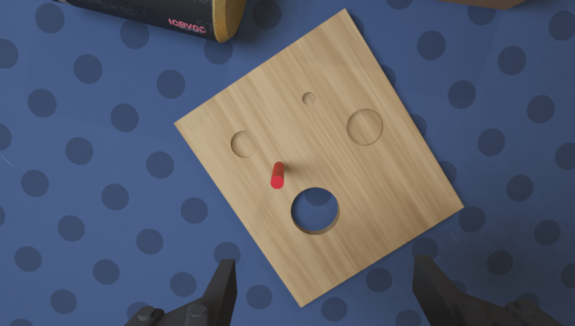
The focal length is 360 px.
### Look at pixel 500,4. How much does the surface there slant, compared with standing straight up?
0°.

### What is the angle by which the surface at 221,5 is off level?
62°.

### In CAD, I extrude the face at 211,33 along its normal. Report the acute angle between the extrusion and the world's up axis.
75°.

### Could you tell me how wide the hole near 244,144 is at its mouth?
2 centimetres.

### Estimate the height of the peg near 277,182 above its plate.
6 centimetres.

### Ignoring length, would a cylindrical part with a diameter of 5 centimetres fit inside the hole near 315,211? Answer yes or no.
No.

